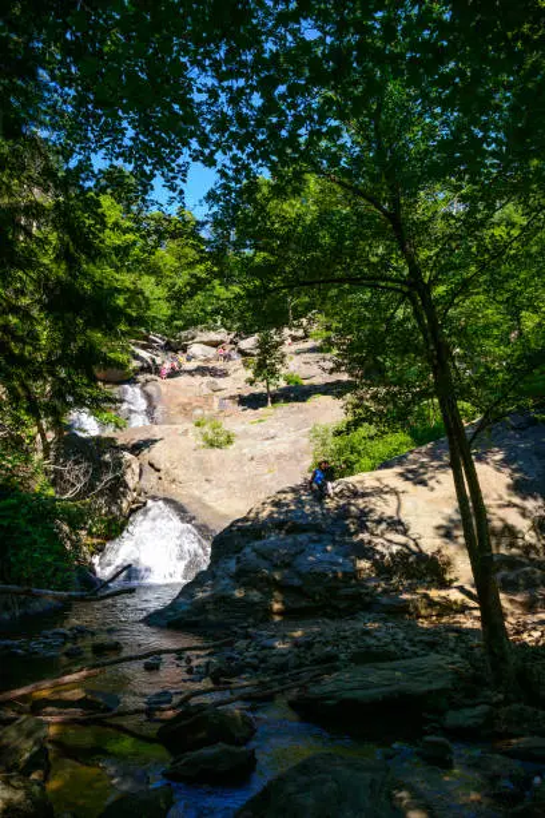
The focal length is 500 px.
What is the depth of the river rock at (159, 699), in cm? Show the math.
Edge pixels: (145, 701), (173, 695)
True span ≈ 35.4 cm
Span in the image = √((173 - 145)² + (701 - 695)²) = 29 px
Depth = focal length · true span / span in the image = 500 · 35.4 / 29 = 610.3 cm
